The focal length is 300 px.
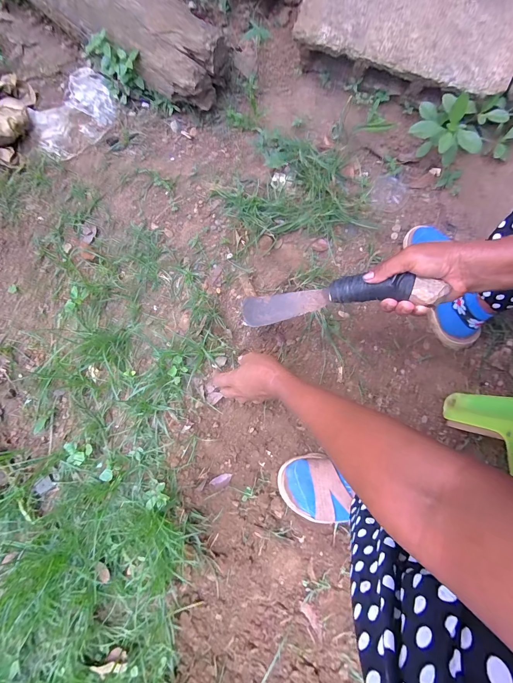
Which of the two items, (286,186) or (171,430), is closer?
(171,430)

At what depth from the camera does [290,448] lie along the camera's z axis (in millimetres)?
532

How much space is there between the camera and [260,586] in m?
0.500

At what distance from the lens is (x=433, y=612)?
17.7cm

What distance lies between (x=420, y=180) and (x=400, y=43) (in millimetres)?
247

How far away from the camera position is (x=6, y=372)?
55.5cm

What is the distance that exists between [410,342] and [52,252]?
2.478 ft

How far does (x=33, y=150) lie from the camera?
0.674m

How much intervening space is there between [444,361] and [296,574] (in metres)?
0.474

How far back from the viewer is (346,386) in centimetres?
56.2

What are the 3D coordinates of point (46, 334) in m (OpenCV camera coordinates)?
(-0.411, -0.013, 0.580)

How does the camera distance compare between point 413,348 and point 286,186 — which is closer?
point 413,348

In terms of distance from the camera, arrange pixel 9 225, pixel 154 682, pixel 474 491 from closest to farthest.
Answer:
1. pixel 474 491
2. pixel 154 682
3. pixel 9 225

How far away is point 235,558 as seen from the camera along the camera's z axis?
50.1 cm

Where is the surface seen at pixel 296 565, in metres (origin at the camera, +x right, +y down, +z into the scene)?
(0.069, 0.384, 0.507)

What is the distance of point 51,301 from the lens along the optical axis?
0.596 metres

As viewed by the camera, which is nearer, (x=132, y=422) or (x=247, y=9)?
(x=132, y=422)

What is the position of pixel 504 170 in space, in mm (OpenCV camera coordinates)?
(523, -362, 624)

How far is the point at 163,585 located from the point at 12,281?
2.085ft

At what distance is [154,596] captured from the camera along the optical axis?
469 mm

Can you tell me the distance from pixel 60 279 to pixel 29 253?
0.320 feet

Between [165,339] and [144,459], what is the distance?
21.5 cm

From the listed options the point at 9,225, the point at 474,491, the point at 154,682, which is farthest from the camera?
the point at 9,225
